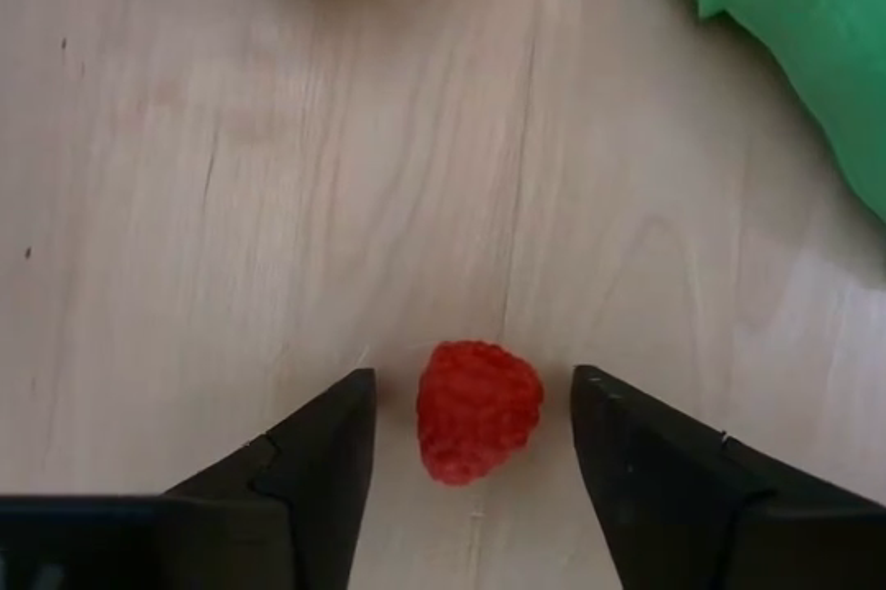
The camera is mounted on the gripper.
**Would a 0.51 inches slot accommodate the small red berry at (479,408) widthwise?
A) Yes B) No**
B) No

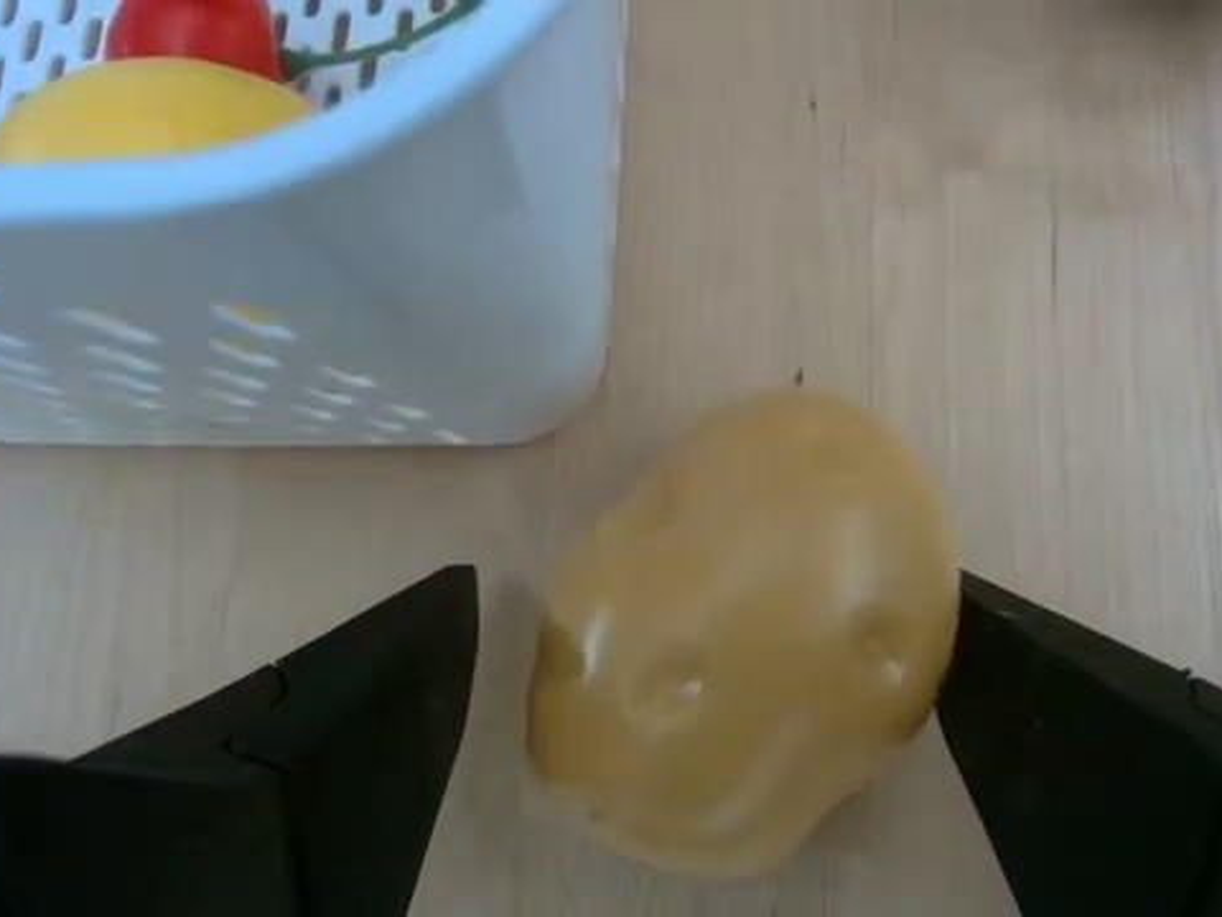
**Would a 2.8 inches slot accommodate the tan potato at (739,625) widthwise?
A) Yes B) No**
A) Yes

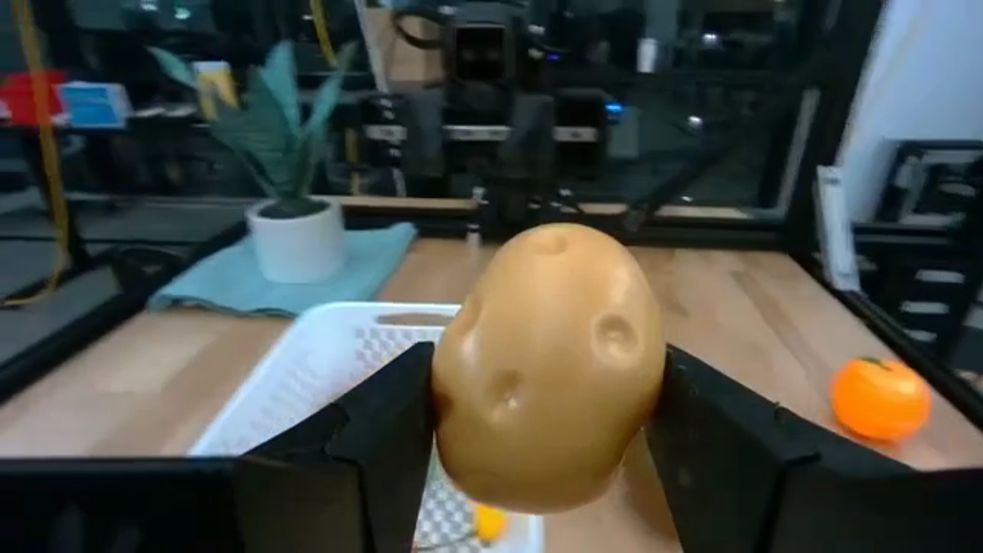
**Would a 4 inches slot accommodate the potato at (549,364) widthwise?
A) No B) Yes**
B) Yes

